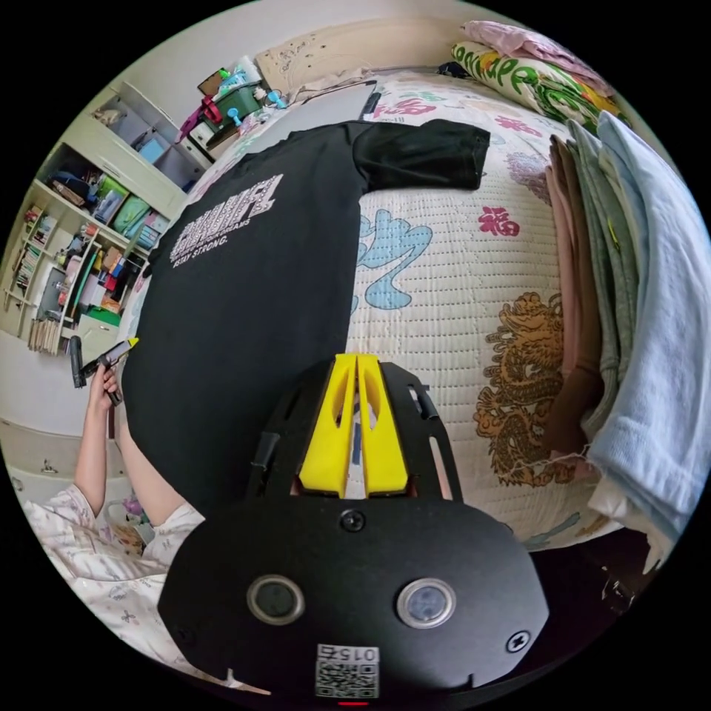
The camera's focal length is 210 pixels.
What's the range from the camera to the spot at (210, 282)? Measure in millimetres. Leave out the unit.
291
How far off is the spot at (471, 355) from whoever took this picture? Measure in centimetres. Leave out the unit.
17.9
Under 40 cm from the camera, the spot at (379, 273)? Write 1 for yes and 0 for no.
1
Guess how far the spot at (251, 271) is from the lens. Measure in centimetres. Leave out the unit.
26.1
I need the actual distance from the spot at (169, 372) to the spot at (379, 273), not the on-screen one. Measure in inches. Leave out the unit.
15.4
